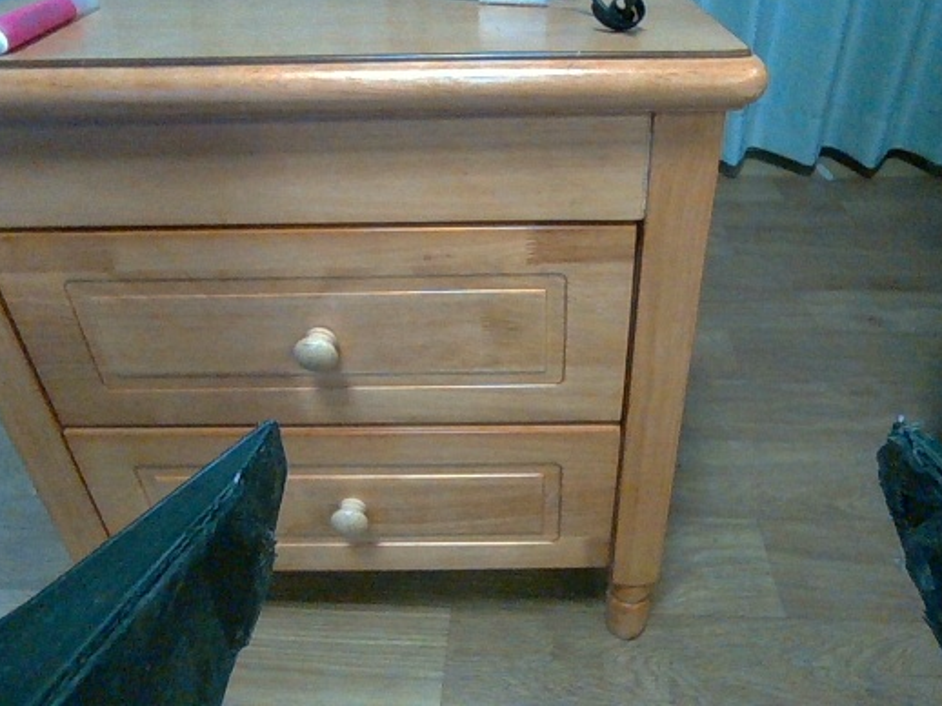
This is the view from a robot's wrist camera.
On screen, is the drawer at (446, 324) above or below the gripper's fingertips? above
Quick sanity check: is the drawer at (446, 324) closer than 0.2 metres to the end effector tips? nope
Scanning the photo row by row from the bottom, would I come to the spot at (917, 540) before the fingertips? yep
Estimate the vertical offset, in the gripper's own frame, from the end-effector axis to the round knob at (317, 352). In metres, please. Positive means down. 0.18
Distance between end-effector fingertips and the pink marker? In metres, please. 0.40
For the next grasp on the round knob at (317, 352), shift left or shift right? left
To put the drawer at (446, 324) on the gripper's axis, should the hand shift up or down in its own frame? down
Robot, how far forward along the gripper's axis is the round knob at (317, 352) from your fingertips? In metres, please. 0.27
